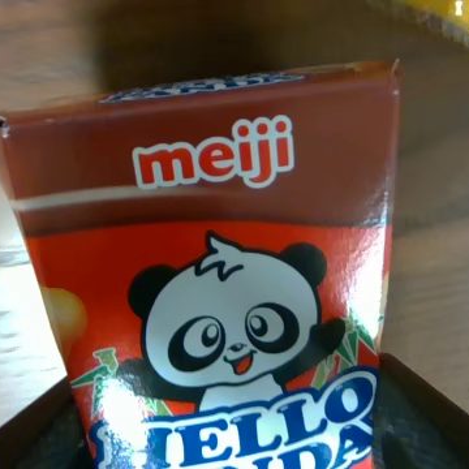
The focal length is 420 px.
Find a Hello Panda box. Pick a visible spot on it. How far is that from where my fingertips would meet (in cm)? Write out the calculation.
Where the fingertips would meet: at (233, 387), depth ~ 9.5 cm
Hello Panda box: at (199, 189), depth ~ 6.4 cm
Ahead = object depth - fingertip depth = 6.4 - 9.5 = -3.1 cm
Right of the fingertips ~ -0.5 cm
Down from the fingertips ~ -4.1 cm
Distance = sqrt(ahead**2 + right**2 + down**2) = sqrt((-3.1)**2 + (-0.5)**2 + (-4.1)**2) = 5.2 cm
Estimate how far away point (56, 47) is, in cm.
10.2
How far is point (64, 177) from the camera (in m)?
0.062
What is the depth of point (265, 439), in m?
0.076
